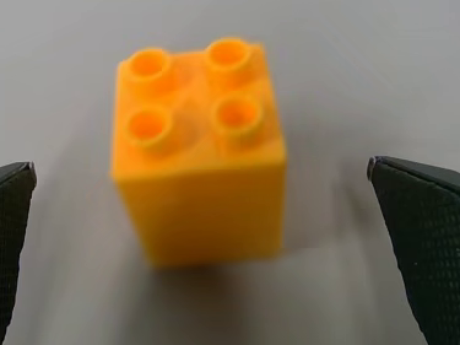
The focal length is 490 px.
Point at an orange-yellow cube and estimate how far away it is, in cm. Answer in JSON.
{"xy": [199, 143], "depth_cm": 8.6}
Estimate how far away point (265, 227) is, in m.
0.10
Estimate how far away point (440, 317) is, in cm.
7.4
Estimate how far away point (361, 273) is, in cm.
10.4
